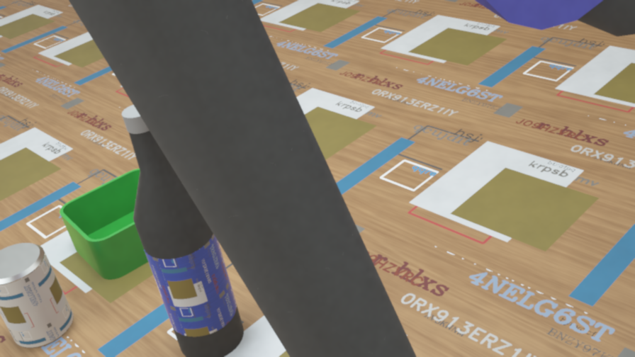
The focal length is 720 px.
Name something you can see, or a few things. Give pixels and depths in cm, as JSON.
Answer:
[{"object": "bottle", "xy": [182, 253], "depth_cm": 72.8}, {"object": "can", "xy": [32, 297], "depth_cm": 83.5}]

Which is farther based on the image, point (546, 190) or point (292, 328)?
point (546, 190)

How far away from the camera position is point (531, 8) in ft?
0.937

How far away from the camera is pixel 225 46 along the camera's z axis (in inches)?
9.13

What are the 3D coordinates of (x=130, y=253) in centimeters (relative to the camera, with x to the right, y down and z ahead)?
(-24.9, 10.0, 96.0)

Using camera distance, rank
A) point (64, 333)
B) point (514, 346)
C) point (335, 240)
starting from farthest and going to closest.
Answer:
point (64, 333) > point (514, 346) > point (335, 240)

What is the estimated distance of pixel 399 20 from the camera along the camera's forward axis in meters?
1.573

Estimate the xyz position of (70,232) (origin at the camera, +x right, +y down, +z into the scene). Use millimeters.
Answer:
(-343, 75, 1001)

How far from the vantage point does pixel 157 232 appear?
71.2 centimetres

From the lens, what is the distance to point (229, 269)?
942 mm

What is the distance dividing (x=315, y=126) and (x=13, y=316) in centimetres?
58.1

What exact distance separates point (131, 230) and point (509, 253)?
1.589 feet

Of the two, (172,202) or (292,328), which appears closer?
(292,328)

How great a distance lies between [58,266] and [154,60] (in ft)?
2.806

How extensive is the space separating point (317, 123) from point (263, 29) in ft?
3.240

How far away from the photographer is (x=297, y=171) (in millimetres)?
264

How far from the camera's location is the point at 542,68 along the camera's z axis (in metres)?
1.280

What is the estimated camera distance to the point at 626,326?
758mm
